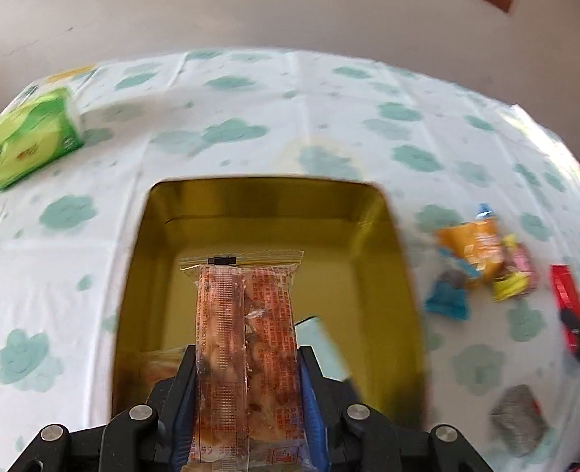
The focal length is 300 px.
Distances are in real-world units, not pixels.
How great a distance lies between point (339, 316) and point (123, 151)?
0.277 metres

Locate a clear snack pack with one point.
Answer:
(245,337)

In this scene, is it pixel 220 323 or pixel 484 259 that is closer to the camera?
pixel 220 323

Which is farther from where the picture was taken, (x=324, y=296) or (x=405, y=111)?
(x=405, y=111)

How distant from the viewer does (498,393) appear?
0.190 metres

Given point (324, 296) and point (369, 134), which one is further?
point (369, 134)

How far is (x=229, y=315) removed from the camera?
11.4cm

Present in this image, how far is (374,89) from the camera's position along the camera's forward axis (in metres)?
0.415

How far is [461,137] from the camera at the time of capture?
382 mm

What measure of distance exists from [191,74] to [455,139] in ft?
1.291

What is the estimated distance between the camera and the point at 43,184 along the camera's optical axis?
25.8 centimetres

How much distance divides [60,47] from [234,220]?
1.344m

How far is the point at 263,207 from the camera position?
241 mm

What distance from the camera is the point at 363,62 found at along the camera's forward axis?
47.8cm

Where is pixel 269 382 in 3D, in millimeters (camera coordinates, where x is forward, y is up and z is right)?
(99, -52, -6)

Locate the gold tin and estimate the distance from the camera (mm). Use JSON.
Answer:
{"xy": [396, 258], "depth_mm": 198}

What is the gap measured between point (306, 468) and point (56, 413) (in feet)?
0.626

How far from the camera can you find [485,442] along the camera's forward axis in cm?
16.5

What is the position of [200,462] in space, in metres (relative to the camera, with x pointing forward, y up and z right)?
(0.078, -0.076, -0.029)
